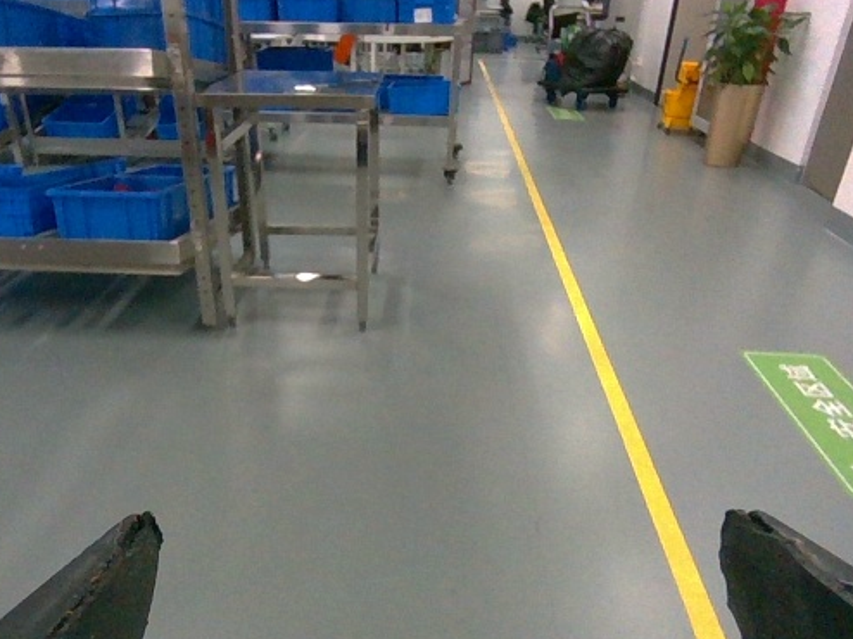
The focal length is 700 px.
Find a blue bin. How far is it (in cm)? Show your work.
Location: (140, 208)
Edges: (56, 208), (185, 208)
Size in pixels = 185 − 56 = 129 px
Actual size ≈ 39.0 cm
Depth = focal length × actual size / size in pixels = 700 × 39.0 / 129 = 211.6 cm
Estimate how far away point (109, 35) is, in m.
2.30
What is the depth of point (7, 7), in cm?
202.1
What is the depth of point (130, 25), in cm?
227.7
